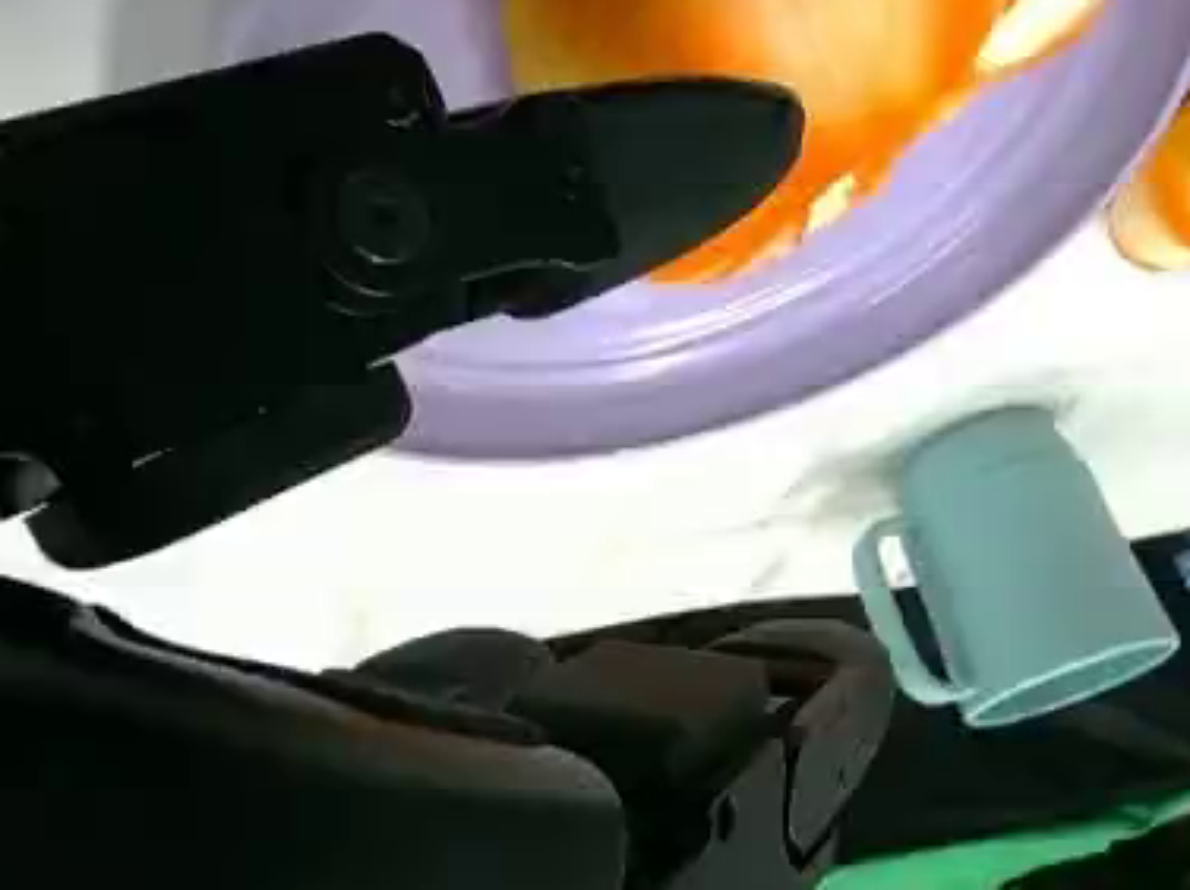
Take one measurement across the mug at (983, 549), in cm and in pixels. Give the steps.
Physical size ≈ 11.1 cm
Opposite edges: (928, 439), (1061, 704)
Apparent size = √((1061 - 928)² + (704 - 439)²) = 297 px
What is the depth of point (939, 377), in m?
0.399
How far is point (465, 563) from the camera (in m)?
0.422
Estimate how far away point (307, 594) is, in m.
0.407
